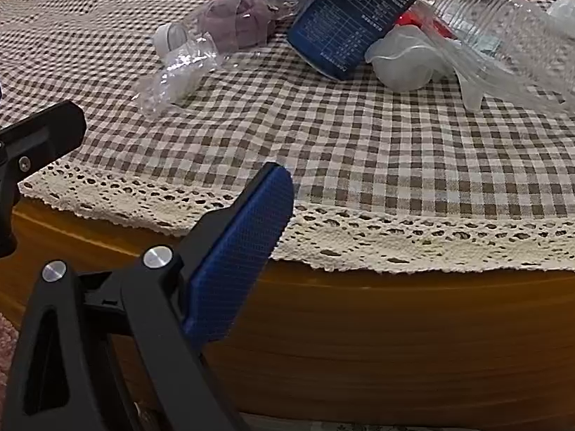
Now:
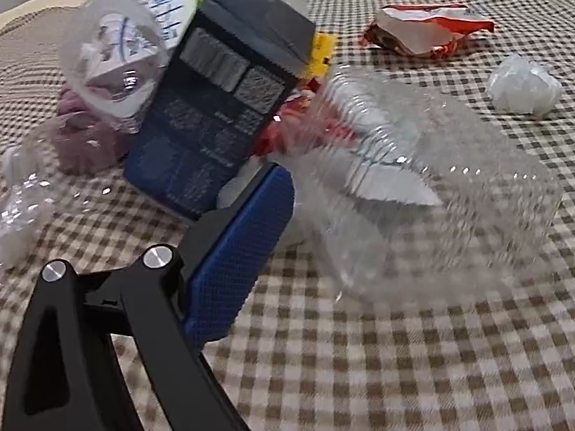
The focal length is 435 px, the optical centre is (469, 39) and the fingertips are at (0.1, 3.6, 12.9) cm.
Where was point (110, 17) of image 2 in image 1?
out of view
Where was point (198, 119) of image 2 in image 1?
out of view
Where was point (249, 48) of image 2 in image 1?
out of view
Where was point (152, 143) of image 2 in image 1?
[322, 11]
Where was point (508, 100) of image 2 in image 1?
[560, 25]
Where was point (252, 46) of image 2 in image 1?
out of view
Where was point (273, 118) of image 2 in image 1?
out of view
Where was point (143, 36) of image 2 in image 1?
out of view
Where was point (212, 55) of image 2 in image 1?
out of view
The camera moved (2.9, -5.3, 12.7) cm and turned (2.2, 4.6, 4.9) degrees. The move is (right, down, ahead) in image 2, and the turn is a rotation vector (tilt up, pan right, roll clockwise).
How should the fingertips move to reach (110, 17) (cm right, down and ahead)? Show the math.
In image 1: out of view, so can't triangulate
Depth ≈ 19.1 cm
Right of the camera ≈ -21.3 cm
Down from the camera ≈ -1.3 cm
Offset = (right, down, depth) − fingertips = (-21.3, -1.3, 19.1) − (0.1, 3.6, 12.9) = (-21.4, -4.9, 6.2) cm
Between the fingers? no
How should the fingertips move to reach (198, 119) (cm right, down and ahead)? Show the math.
In image 1: out of view, so can't triangulate
Depth ≈ 18.0 cm
Right of the camera ≈ -13.3 cm
Down from the camera ≈ 3.9 cm
Offset = (right, down, depth) − fingertips = (-13.3, 3.9, 18.0) − (0.1, 3.6, 12.9) = (-13.4, 0.3, 5.1) cm
Between the fingers? no
